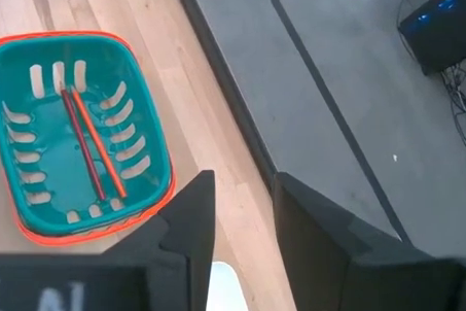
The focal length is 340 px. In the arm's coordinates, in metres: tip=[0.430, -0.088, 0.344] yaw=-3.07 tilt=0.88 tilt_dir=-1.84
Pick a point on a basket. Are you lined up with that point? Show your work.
Basket: at (0, 121)
Spot straight below the gripper: (112, 269)
Gap right in the picture ≈ -0.135 m
Gap up in the picture ≈ 0.120 m
Picture right, in the arm's axes = (cos(yaw), sin(yaw)) = (cos(-3.07), sin(-3.07)) = (-0.997, -0.072)
Picture up, in the arm's axes = (-sin(yaw), cos(yaw)) = (0.072, -0.997)
Move = gap right · picture right + gap up · picture up = -0.135 · (-0.997, -0.072) + 0.120 · (0.072, -0.997) = (0.143, -0.110) m
Goal = tip + move = (0.430, -0.088) + (0.143, -0.110) = (0.573, -0.198) m
Distance to move = √(0.143² + (-0.110)²) = 0.180 m
Lined up (within 0.02 m)? 0.180 ≥ 0.02, so no
